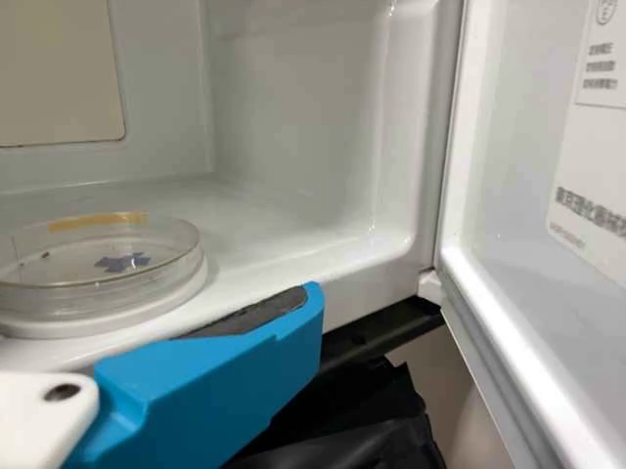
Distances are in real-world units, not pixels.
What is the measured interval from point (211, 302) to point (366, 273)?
0.294 ft

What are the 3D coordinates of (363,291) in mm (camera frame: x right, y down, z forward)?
(28, 32, 244)

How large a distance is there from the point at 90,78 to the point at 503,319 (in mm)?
343

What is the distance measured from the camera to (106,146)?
0.37 m

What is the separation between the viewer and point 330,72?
282 mm

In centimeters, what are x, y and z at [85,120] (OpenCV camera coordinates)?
(-18.2, -9.1, 35.5)

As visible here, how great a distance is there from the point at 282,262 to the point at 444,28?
14.4cm

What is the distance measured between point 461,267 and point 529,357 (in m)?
0.07

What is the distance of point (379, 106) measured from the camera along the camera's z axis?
0.844 feet

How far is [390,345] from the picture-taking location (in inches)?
9.82

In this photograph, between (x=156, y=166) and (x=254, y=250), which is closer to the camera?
(x=254, y=250)

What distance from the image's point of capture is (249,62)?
344mm

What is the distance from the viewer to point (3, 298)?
16.7 cm

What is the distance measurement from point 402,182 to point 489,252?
0.240 feet

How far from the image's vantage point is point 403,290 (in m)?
0.27

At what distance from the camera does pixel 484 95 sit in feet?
0.67

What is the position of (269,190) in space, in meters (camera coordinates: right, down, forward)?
(-0.035, -0.035, 0.356)

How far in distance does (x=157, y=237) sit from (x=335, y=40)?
0.523ft

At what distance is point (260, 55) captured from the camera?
33.1cm

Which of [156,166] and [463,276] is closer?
[463,276]

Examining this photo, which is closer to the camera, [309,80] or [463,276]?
[463,276]
